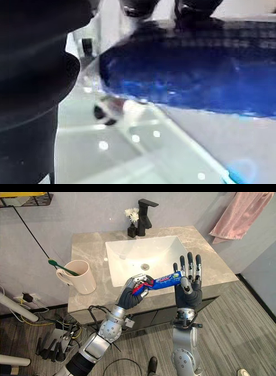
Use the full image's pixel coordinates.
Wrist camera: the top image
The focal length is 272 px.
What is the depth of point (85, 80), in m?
0.101
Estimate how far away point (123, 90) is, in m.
0.091
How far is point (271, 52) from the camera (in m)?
0.074
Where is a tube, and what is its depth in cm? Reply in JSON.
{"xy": [260, 74], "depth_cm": 7.4}
